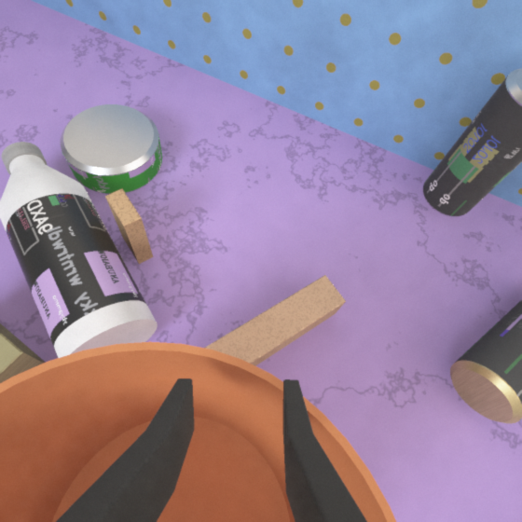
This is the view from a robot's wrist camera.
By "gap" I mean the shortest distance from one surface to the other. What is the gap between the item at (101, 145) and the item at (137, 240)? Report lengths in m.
0.04
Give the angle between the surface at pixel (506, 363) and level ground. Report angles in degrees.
22
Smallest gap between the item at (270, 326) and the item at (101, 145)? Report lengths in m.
0.17
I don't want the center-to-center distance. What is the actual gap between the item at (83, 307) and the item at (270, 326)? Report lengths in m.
0.03
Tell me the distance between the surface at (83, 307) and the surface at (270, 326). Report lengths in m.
0.13
